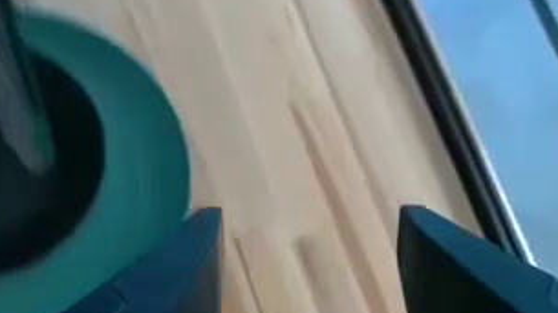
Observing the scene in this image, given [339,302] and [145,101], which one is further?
[339,302]

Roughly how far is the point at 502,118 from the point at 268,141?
146.9 centimetres

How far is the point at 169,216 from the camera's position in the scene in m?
0.44

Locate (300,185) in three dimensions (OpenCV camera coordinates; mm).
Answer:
(18, 24, 512)

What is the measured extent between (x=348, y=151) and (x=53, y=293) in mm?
272

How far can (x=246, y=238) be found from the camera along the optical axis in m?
0.48

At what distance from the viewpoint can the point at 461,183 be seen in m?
0.57

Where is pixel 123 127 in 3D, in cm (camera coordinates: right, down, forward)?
(-12.1, -2.3, 46.0)

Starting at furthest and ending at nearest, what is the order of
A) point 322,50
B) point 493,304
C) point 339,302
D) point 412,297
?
point 322,50 > point 339,302 > point 412,297 > point 493,304

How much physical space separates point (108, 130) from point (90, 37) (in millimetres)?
73

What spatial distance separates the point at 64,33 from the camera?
1.461 ft

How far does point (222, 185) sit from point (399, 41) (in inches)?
9.56

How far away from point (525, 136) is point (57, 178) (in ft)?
5.55

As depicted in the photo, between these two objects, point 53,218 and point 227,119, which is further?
point 227,119

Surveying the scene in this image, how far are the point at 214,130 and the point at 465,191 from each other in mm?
249

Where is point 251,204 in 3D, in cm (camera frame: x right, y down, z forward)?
(-2.3, 3.9, 49.2)

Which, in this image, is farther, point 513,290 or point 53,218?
point 53,218

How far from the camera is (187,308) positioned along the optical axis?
7.4 cm

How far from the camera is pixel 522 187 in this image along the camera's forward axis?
1762mm

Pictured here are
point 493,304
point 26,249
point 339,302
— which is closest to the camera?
point 493,304

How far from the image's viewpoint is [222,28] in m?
0.53

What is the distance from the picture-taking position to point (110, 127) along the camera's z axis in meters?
0.46

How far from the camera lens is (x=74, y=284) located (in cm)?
41.8
